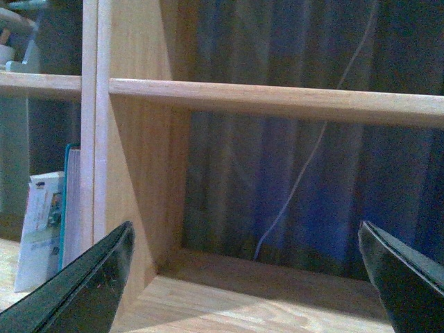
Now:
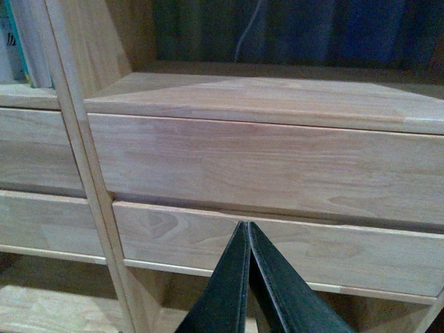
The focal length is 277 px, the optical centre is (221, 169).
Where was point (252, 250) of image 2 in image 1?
on the gripper
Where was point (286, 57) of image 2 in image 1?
[306, 254]
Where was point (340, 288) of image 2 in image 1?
out of view
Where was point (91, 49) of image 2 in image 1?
hidden
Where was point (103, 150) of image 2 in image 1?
out of view
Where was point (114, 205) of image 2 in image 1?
out of view
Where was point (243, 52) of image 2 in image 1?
[263, 244]
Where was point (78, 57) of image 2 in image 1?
hidden
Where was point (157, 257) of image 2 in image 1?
out of view
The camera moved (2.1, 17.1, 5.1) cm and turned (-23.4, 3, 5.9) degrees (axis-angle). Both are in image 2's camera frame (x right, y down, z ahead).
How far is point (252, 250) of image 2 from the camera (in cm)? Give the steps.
Same point in image 1: it moves with the camera, so can't triangulate
Depth: about 8.1 cm
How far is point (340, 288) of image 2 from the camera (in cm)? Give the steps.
Same point in image 1: out of view, so can't triangulate
Depth: about 48.2 cm
